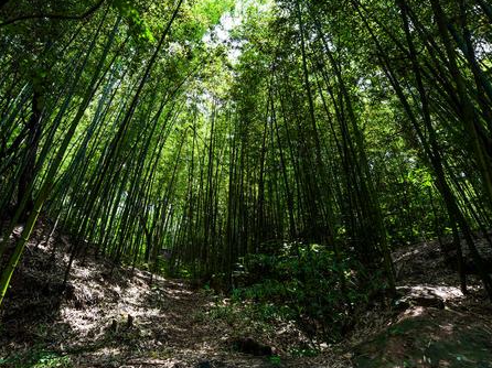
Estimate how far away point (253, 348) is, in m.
2.855
